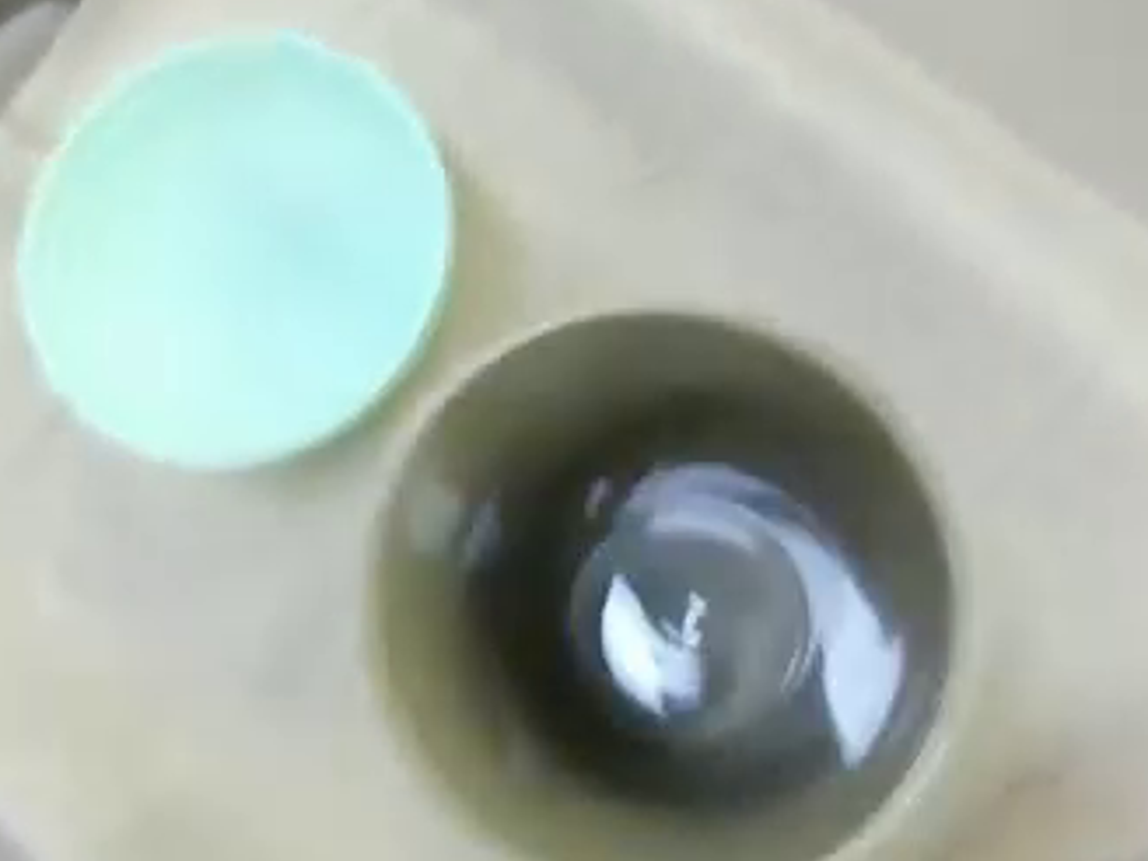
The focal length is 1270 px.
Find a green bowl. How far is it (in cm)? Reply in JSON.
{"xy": [239, 246], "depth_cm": 30.6}
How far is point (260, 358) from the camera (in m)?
0.302
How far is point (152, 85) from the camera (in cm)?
30.7
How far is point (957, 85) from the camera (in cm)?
31.1
